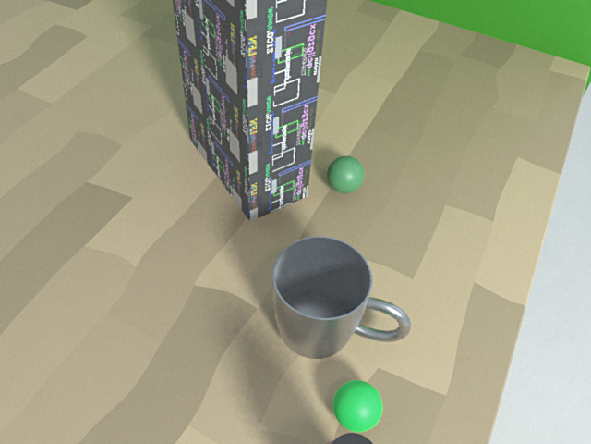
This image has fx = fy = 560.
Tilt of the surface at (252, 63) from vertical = 0 deg
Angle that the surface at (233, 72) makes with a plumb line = 0 deg
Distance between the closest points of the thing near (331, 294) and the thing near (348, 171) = 11.9 centimeters
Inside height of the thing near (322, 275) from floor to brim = 8.0 centimeters
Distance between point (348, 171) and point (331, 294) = 13.8 centimeters
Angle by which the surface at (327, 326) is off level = 89 deg
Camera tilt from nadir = 39 deg
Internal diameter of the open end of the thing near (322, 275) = 7.8 centimeters
